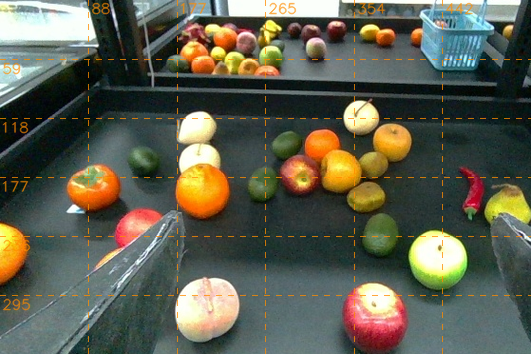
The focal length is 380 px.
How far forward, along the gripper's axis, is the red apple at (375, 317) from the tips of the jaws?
22.3cm.
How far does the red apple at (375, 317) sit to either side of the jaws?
8.1cm right.
